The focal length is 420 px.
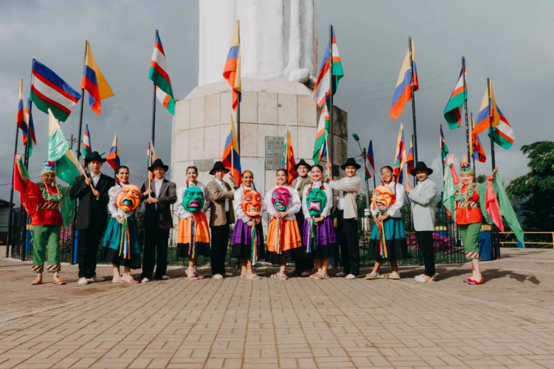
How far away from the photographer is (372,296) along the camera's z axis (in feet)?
18.2

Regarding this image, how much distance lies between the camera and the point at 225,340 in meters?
3.37

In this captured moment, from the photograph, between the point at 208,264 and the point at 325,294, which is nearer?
the point at 325,294

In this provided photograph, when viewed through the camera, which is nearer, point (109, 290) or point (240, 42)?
point (109, 290)

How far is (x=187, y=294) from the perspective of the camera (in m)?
5.71

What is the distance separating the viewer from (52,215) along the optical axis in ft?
22.7

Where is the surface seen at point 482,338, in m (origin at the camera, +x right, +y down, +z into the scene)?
(1.67, 1.25, 3.43)

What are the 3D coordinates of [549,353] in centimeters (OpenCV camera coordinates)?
(196, 122, 304)

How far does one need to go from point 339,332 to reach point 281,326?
534 mm

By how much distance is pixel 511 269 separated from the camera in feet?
30.1

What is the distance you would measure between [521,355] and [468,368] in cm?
57

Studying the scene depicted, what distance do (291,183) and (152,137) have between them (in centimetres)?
311

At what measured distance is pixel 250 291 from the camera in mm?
5918

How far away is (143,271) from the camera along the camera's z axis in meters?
7.24

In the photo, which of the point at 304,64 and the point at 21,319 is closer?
the point at 21,319

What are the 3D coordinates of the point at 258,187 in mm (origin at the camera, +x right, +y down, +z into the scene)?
(-496, 84, 11516)

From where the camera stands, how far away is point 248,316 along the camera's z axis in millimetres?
4266

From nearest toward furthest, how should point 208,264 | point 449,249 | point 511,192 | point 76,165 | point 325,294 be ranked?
point 325,294 → point 76,165 → point 208,264 → point 449,249 → point 511,192

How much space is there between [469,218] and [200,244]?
14.6 feet

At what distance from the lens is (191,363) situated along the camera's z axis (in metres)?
2.83

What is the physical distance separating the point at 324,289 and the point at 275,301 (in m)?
1.20

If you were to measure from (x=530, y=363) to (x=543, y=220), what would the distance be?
33125 mm

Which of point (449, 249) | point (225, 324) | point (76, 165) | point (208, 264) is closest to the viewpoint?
point (225, 324)
